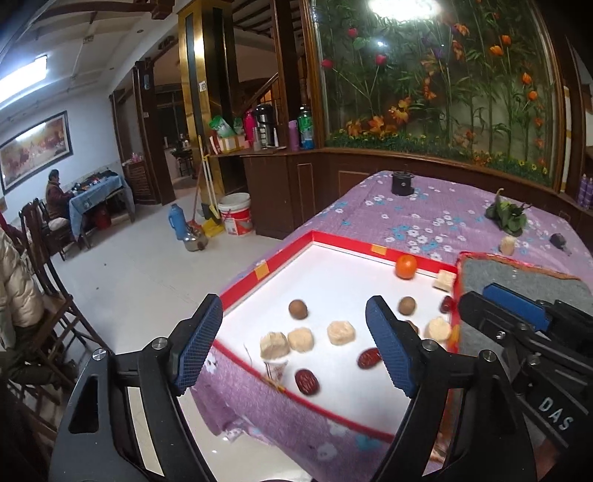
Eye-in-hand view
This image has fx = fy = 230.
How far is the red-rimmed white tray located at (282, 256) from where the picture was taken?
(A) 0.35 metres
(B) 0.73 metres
(A)
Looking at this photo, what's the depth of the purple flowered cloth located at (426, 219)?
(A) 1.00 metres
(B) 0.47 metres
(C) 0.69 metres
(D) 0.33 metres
(B)
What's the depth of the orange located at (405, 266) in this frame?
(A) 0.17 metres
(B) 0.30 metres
(B)
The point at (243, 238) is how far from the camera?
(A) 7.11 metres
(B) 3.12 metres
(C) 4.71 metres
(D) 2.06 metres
(D)
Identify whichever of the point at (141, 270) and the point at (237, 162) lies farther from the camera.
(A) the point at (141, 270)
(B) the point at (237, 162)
(B)
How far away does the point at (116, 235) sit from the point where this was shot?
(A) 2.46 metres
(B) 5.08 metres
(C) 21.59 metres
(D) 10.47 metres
(A)
